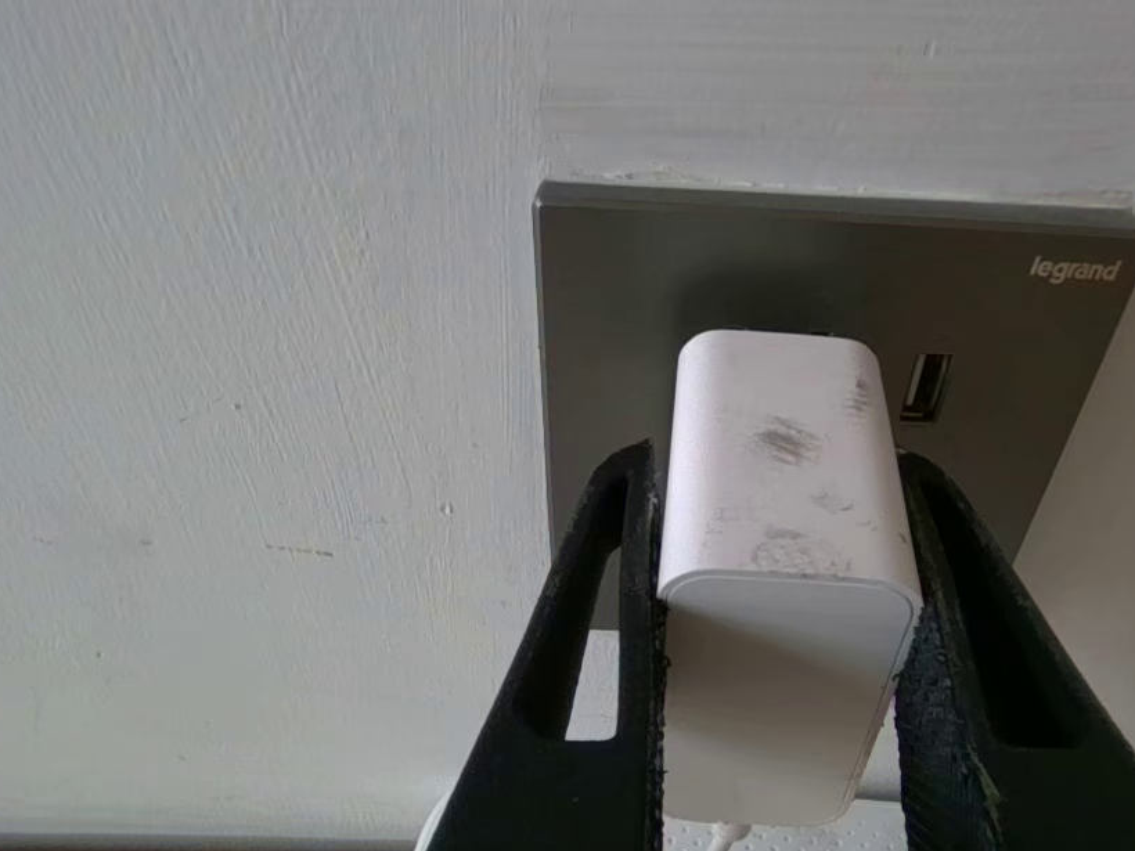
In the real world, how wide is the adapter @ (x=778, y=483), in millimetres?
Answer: 28 mm
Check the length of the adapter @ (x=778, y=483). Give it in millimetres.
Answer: 73 mm
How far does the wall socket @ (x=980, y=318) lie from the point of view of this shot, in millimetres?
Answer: 135 mm
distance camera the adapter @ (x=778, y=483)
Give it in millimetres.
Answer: 107 mm
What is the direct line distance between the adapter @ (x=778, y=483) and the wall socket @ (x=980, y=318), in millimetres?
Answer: 51 mm
